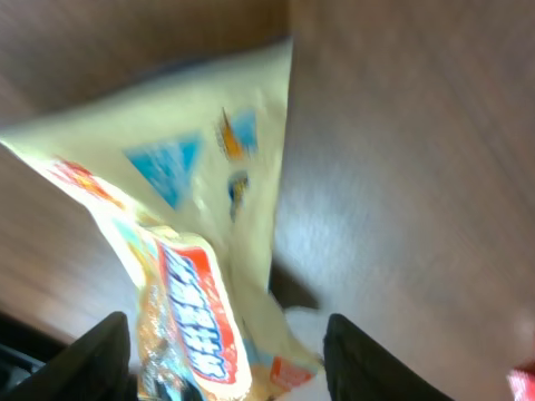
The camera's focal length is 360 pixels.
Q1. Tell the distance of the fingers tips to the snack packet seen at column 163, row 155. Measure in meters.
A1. 0.066 meters

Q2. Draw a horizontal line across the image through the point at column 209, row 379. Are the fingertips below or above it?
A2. above

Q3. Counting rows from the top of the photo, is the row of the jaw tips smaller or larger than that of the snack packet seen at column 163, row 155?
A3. larger

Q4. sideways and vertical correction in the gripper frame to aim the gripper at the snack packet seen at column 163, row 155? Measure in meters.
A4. left: 0.023 meters, up: 0.031 meters

